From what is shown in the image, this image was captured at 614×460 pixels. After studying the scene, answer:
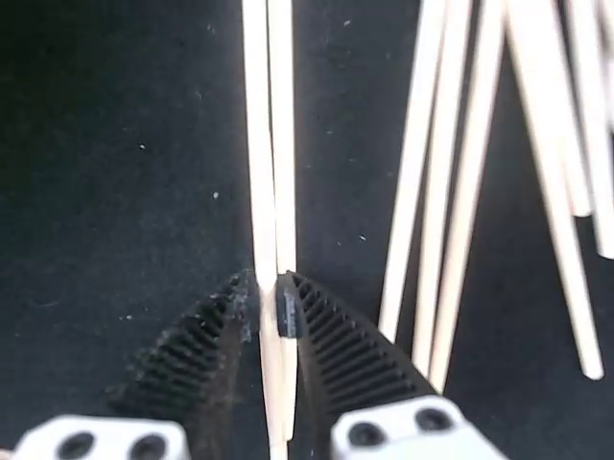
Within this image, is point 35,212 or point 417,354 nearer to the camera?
point 35,212

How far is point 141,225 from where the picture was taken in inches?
5.11

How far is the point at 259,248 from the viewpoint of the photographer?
13.6cm

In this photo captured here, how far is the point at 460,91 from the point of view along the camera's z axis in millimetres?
129

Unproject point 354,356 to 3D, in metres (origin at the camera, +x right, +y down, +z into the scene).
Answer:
(0.012, 0.029, 0.096)

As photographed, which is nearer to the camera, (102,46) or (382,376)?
(382,376)

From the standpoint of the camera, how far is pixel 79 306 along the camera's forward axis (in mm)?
135

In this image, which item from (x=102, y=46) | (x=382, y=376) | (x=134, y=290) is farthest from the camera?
(x=134, y=290)

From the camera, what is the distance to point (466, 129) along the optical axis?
0.437 feet

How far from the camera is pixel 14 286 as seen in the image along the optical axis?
0.428ft

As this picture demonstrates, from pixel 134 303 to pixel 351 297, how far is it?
7.0cm

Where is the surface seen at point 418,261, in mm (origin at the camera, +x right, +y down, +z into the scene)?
(39, 13, 147)

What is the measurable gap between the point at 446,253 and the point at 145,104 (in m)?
0.104

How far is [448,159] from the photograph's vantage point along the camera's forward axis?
13.5 centimetres

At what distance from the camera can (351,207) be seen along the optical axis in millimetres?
137

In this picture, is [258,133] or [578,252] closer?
[258,133]

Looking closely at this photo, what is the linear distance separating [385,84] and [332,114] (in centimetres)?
1.7

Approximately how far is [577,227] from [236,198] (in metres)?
0.115

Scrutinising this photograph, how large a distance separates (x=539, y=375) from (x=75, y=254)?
0.170 meters

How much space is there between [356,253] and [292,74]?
0.059 m

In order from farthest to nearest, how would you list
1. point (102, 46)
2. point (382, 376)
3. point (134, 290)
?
1. point (134, 290)
2. point (102, 46)
3. point (382, 376)

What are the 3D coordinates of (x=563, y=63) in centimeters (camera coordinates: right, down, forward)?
(7.8, -4.7, 13.0)

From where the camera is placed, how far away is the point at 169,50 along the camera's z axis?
0.379ft
